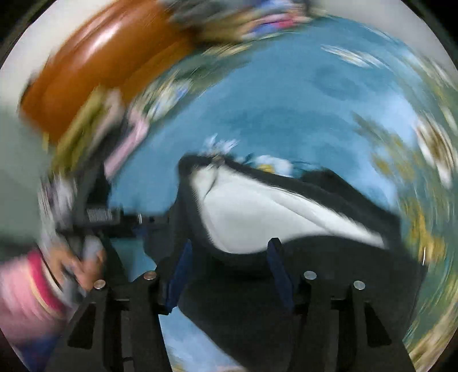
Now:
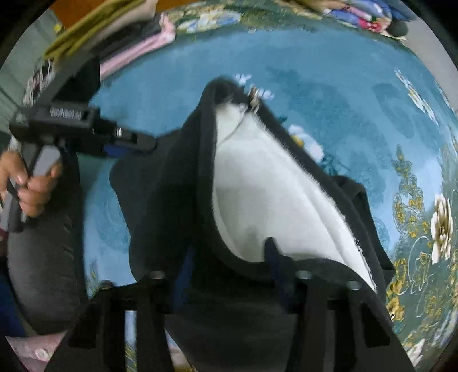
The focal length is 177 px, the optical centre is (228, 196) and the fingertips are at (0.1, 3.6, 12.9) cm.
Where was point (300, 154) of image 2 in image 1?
[267, 176]
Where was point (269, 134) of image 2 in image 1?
[239, 173]
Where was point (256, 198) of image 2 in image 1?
[244, 222]
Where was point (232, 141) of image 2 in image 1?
[212, 192]
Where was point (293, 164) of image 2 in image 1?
[263, 185]
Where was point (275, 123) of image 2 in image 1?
[242, 164]
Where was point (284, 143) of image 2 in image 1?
[252, 175]
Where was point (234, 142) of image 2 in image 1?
[214, 192]
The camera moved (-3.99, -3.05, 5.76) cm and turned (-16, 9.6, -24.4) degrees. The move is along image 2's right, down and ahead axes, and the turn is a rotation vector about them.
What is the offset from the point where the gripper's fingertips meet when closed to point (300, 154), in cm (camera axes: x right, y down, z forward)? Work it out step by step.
Match in image 1: (267, 176)
Lens distortion: too large to triangulate
Depth by eye: about 17.9 cm
Right of the camera: about 7.9 cm
Down from the camera: about -4.7 cm
From the fingertips = (right, down, depth) - fingertips = (7.9, -4.7, 17.9) - (0.1, 3.6, 12.9) = (7.8, -8.3, 5.0) cm
Would closing now pinch that exact spot? no
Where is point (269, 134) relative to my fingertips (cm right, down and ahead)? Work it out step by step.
Match in image 1: (239, 173)
Lens distortion: small
Without the rotation = (239, 173) rotated by (16, -9.6, 24.4) degrees = (230, 122)
Disparity in x = 230 - 269 = -39 px
Pixels from centre = 230 - 228 = 2 px
Depth = (focal length * move right - pixels from centre * move ahead) / disparity = (177 * (-3.99) - 2 * 5.76) / (-39) = (-706.23 - 11.52) / (-39) = -717.75 / (-39) = 18.4 cm
Right of the camera: about 4.6 cm
Down from the camera: about -7.0 cm
From the fingertips = (right, down, depth) - fingertips = (4.6, -7.0, 18.4) - (0.1, 3.6, 12.9) = (4.5, -10.6, 5.5) cm
Would closing now pinch that exact spot? no
